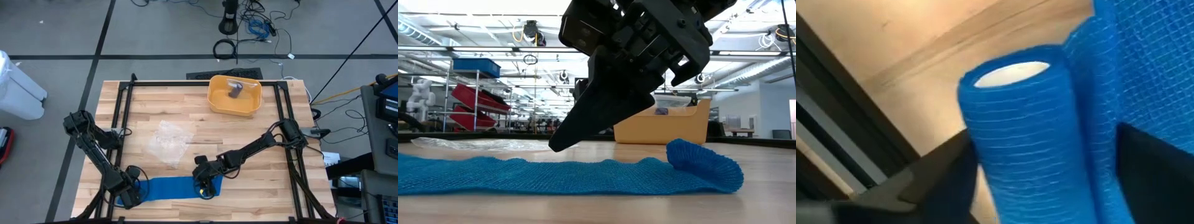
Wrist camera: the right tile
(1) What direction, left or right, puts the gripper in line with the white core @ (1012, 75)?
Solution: left
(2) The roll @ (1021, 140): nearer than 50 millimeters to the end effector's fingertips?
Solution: yes
